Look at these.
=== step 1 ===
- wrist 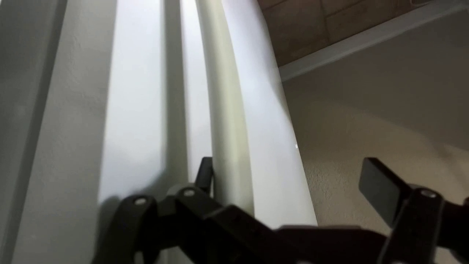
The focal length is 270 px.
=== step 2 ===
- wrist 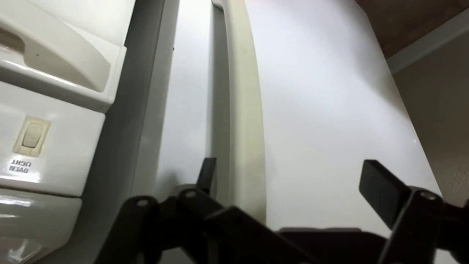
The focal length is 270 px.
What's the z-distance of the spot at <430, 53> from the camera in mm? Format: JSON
{"result_mm": 1105}

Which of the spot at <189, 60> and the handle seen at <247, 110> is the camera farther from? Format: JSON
{"result": "spot at <189, 60>"}

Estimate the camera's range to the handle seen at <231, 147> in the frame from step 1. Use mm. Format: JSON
{"result_mm": 136}

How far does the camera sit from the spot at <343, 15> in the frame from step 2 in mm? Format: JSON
{"result_mm": 702}

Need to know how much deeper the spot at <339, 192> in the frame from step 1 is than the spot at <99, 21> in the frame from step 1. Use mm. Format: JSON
{"result_mm": 880}

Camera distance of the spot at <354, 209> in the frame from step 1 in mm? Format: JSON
{"result_mm": 996}

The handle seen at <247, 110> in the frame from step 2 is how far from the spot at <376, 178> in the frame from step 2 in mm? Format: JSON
{"result_mm": 97}

